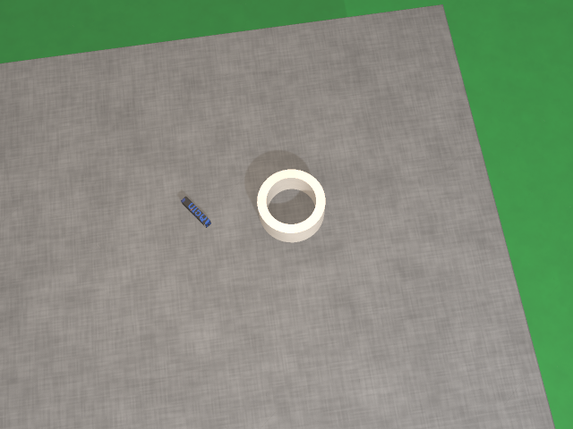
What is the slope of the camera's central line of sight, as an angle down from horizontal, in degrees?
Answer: 71°
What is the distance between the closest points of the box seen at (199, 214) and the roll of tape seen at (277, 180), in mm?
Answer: 77mm
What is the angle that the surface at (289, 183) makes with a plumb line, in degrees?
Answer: 0°
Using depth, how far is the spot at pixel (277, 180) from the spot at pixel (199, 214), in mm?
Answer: 134mm
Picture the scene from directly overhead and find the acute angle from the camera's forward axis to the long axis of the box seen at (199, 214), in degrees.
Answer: 41°
